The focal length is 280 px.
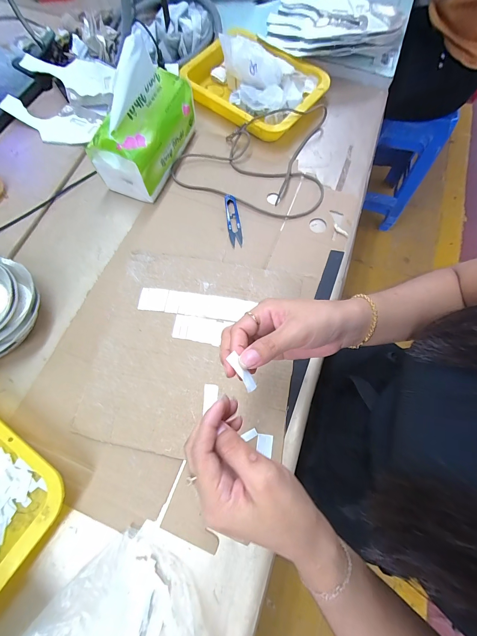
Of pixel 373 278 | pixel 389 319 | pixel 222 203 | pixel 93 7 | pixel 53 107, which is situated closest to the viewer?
pixel 389 319

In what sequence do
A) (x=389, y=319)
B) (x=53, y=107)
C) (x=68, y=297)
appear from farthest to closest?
(x=53, y=107), (x=68, y=297), (x=389, y=319)

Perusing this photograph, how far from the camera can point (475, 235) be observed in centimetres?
134.1

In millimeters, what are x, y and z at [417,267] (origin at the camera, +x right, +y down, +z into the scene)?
(812, -228, 1257)

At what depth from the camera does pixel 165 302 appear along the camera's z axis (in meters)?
0.428

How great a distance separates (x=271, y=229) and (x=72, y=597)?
21.11 inches

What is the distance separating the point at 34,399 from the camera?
1.270 ft

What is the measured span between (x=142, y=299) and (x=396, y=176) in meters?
1.497

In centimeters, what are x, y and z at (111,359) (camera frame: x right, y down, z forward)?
(-18.3, 6.0, 40.0)

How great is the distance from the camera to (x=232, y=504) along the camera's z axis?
183 millimetres

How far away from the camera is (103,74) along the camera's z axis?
0.531 metres

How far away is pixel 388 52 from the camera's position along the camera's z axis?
572mm

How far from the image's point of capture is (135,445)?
36.5 centimetres

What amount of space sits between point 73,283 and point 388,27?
0.800m

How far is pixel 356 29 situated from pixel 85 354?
82.6cm

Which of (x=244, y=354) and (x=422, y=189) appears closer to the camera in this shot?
(x=244, y=354)

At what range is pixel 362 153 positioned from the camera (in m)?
0.536

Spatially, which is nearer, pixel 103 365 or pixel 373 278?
pixel 103 365

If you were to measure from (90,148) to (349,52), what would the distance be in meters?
0.539

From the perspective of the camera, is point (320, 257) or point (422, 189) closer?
point (320, 257)

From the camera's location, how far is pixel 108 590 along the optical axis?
0.303 metres

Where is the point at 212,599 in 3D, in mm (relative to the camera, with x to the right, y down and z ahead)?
(-30, 321, 316)

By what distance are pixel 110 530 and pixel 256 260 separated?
416 mm
